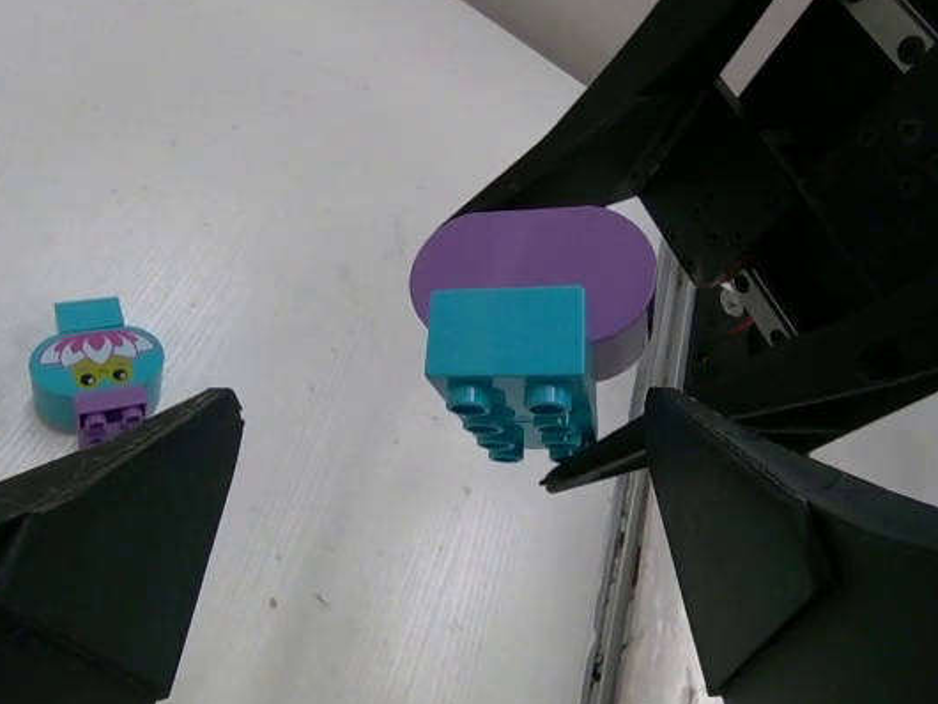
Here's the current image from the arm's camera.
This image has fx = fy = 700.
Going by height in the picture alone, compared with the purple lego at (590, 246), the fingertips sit lower.
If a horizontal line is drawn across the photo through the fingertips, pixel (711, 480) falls below it.
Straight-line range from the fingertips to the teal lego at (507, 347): 23 millimetres.
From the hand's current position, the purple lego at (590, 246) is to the right.
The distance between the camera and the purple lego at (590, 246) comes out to 176 millimetres.
